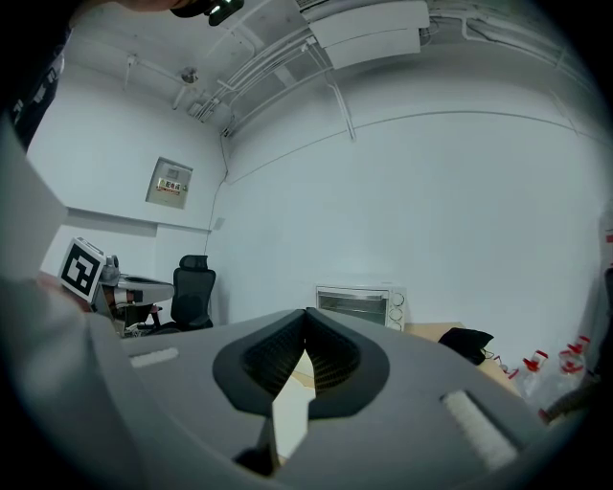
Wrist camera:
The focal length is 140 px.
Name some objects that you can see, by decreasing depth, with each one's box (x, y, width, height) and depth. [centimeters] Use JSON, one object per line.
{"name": "black office chair", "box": [149, 256, 67, 79], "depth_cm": 120.6}
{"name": "white toaster oven", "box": [316, 284, 91, 47], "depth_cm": 53.6}

